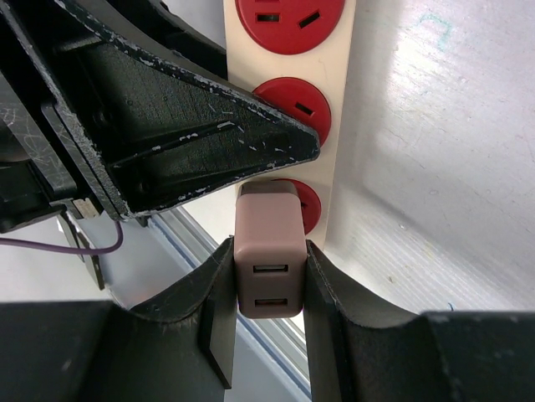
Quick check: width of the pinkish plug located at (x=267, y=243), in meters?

0.027m

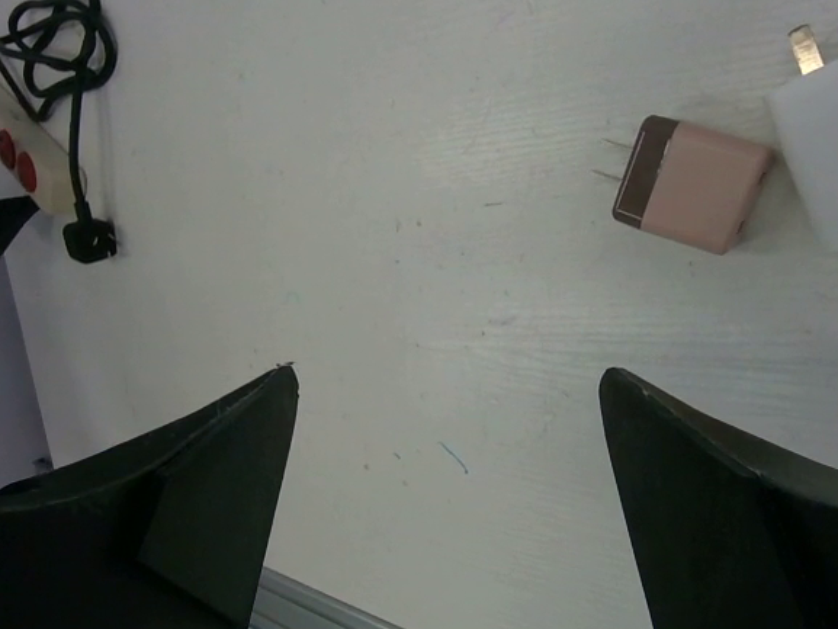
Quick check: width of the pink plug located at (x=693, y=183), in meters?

0.046m

